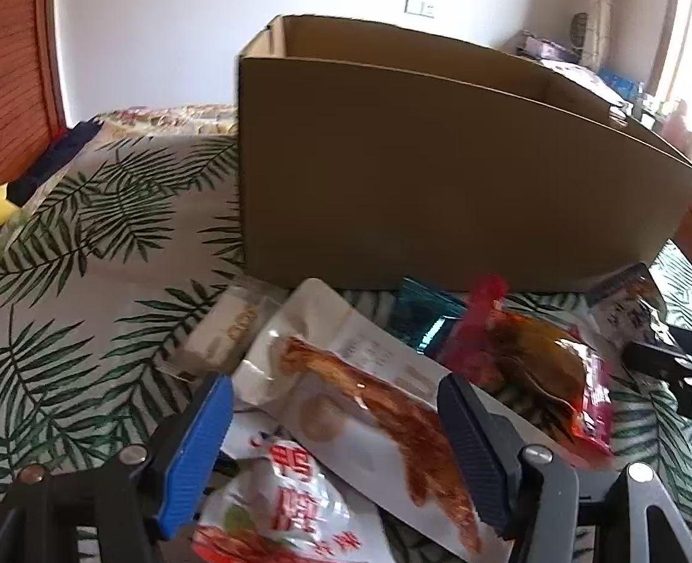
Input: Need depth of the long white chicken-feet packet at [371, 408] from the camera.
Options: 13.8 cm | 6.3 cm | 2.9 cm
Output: 13.8 cm
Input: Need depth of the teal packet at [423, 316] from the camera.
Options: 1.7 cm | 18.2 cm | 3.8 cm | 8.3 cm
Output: 18.2 cm
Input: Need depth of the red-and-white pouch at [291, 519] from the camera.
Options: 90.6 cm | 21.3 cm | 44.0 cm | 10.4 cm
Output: 10.4 cm
